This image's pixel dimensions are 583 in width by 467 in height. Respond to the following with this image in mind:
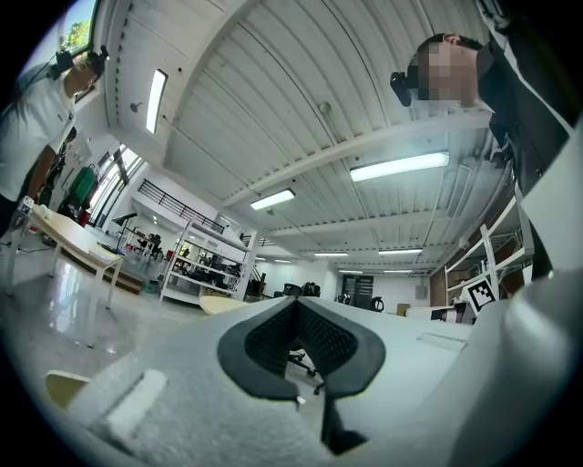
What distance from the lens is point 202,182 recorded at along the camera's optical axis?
3103 mm

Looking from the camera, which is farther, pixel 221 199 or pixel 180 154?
pixel 221 199

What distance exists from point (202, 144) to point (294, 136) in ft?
5.65

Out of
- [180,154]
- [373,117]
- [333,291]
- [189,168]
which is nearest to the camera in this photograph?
[373,117]

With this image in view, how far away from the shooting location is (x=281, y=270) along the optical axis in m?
6.91

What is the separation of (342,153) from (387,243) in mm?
3416

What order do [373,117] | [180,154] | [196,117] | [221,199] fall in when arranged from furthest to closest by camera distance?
[221,199] → [180,154] → [196,117] → [373,117]

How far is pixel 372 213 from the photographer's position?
2761 mm

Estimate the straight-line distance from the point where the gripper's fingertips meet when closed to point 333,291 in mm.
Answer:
7305

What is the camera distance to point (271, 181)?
236.1 centimetres

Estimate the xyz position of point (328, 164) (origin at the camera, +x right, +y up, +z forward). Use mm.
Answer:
(538, 1007, 1973)

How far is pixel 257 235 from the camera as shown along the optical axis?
4492 millimetres

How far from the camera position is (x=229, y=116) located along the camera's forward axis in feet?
4.89

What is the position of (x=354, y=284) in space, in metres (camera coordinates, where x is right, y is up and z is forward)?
(3.433, -3.045, 7.040)

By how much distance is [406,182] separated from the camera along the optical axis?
1.79 metres

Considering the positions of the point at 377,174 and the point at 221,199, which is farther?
the point at 221,199

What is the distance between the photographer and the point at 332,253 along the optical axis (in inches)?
179.99

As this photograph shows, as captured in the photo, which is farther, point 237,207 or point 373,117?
point 237,207

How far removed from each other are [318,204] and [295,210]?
25.62 inches

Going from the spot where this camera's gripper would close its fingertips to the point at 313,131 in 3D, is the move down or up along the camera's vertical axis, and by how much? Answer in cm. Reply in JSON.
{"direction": "up", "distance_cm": 131.4}

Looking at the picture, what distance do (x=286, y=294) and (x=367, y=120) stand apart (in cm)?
227.9

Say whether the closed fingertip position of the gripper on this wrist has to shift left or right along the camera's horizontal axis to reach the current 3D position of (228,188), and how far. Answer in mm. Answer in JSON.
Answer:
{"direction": "left", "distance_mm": 1611}

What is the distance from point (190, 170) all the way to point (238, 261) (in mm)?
2694

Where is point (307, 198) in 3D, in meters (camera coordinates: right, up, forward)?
(0.295, 0.665, 2.850)

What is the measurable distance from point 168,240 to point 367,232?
9551 mm

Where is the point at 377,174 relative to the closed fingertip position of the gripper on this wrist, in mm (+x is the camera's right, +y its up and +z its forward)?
(1018, 728, 1353)

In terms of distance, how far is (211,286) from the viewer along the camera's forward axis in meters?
2.82
